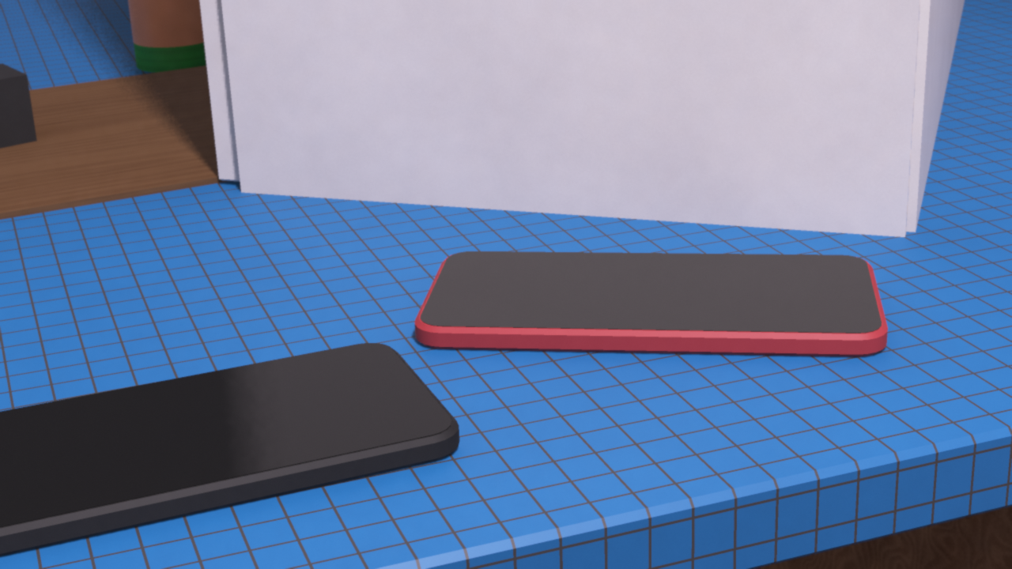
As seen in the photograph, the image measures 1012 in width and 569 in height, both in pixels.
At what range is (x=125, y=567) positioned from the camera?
0.397 m

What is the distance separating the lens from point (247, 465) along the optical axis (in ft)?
1.406

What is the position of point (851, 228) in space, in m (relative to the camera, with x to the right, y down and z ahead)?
(0.135, -0.022, 0.608)

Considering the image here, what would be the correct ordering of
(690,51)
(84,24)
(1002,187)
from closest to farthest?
(690,51) < (1002,187) < (84,24)

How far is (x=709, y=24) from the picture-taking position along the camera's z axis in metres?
0.595

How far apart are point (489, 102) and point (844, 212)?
14.9 cm

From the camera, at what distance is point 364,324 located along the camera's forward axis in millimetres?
541

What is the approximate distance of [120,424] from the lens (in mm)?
455

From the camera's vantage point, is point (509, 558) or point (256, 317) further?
point (256, 317)

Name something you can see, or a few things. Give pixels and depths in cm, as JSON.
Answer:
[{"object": "phone", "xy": [655, 303], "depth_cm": 52.7}]

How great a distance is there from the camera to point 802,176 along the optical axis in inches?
23.86

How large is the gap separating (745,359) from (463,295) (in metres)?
0.102

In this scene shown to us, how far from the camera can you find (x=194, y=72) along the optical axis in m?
0.891

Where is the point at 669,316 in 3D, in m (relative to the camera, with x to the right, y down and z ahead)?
(0.054, 0.011, 0.516)

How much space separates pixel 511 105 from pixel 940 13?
193 millimetres

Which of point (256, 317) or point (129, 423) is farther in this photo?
point (256, 317)

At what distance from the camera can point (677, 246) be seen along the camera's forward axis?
602mm

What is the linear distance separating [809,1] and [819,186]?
0.072 metres
